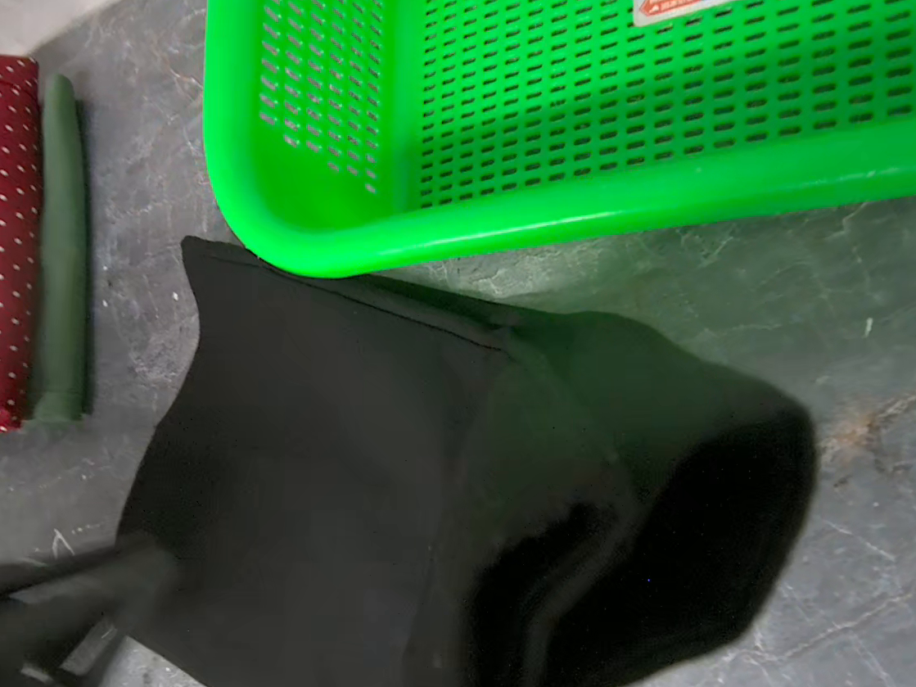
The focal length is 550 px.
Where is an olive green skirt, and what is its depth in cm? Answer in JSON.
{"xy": [61, 258], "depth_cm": 38.1}
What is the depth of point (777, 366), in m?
0.219
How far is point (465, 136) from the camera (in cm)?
27.1
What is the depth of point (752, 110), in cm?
21.8
